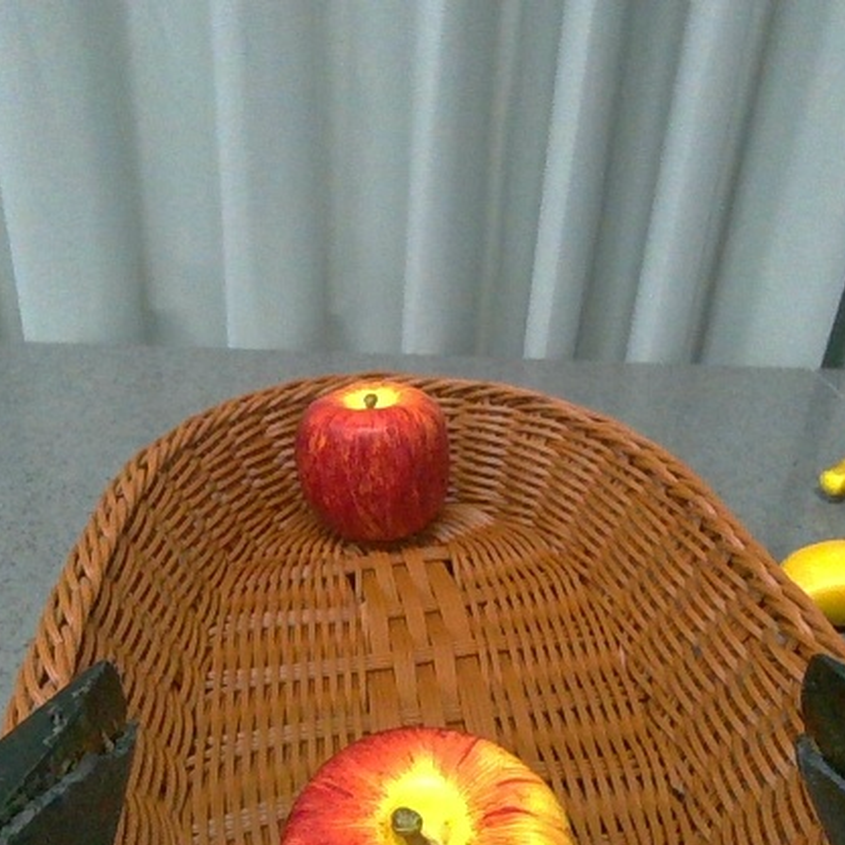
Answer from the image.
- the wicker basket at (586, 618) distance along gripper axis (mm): 189
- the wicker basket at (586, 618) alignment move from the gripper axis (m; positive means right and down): 0.079, 0.142
